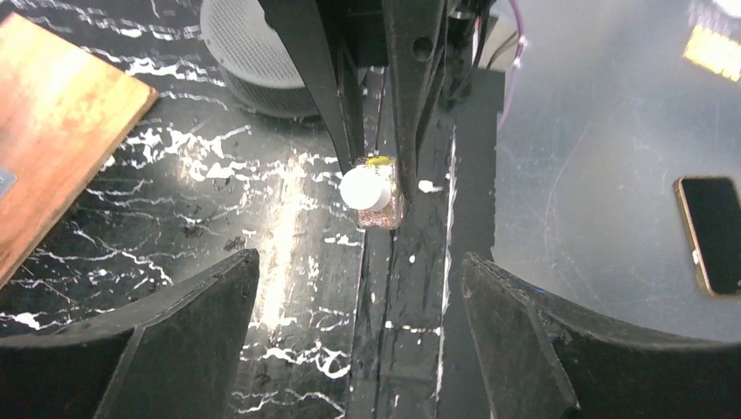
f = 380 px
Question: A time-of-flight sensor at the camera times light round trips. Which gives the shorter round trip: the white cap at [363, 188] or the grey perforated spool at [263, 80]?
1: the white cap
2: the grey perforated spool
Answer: 1: the white cap

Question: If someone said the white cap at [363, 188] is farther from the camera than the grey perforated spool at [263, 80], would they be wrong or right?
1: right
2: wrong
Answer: 2: wrong

